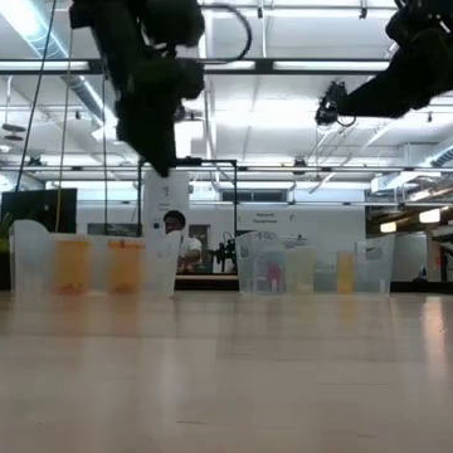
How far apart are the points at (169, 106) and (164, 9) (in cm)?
12.6
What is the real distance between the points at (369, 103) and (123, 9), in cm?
30.1
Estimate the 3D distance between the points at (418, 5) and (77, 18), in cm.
38.9
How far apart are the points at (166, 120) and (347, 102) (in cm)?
21.0
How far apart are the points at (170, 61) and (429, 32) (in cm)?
25.5
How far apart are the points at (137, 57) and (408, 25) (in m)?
0.309
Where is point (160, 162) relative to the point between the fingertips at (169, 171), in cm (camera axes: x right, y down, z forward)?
-1.4, -1.4, 2.2
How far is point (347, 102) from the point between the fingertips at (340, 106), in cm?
3.1
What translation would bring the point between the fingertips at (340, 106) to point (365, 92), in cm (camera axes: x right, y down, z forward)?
1.7, -0.4, -4.0
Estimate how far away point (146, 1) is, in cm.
48.6
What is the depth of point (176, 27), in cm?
49.6
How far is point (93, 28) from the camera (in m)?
0.476
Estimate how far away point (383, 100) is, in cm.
46.0
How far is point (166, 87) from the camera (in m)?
0.442
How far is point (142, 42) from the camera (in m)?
0.479
